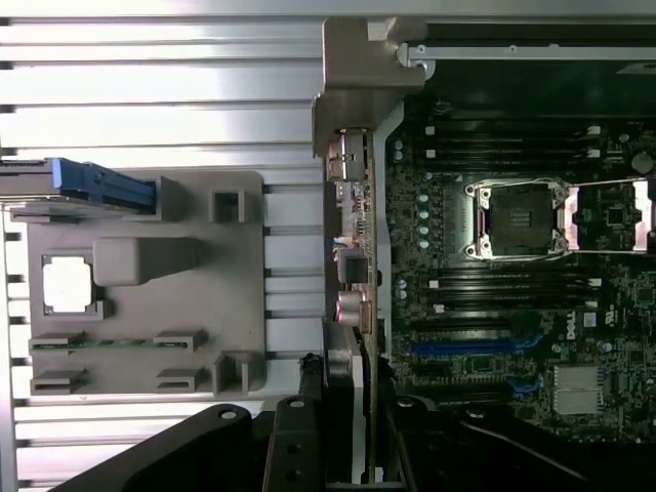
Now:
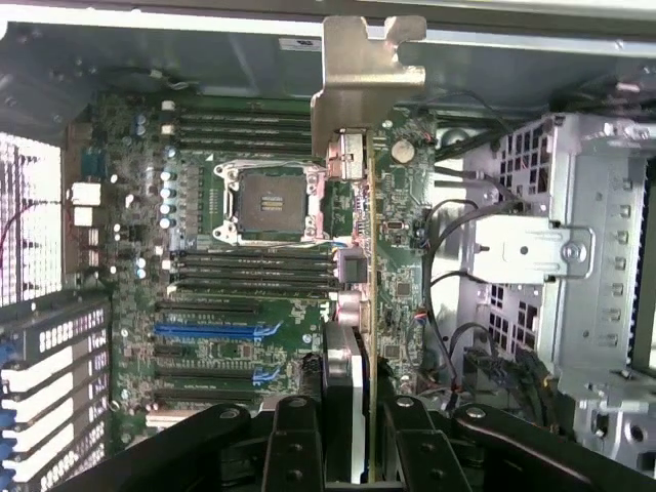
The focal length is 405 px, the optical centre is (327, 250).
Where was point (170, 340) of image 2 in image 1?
[425, 359]
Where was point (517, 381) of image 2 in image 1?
out of view
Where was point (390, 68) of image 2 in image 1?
moved
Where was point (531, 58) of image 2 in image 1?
out of view
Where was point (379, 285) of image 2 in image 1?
[621, 292]
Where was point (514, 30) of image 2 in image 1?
out of view
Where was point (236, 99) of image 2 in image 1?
[483, 122]
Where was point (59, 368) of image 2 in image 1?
hidden
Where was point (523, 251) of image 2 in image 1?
out of view
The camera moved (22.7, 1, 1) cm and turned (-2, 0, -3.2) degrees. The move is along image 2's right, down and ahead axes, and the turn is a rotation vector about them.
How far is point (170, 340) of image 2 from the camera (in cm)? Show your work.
Same point in image 1: (425, 359)
Lens distortion: small
Without the rotation = (425, 359) rotated by (2, 0, 3.2) degrees = (418, 349)
Shift in x = 418 - 170 = 248 px
Pixels from centre = 418 - 327 = 91 px
Depth = (focal length × move right - pixels from centre × move ahead) / shift = (405 × 22.7 - 91 × 1) / 248 = (9193.5 - 91) / 248 = 9102.5 / 248 = 36.7 cm
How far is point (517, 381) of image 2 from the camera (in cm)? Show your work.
Same point in image 1: out of view, so can't triangulate
Depth by eye ≈ 29.4 cm
